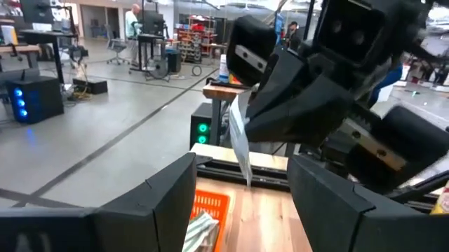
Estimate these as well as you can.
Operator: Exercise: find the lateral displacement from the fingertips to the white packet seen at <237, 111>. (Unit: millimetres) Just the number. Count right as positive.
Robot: -3
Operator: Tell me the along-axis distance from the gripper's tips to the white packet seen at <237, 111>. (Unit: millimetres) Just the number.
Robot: 38
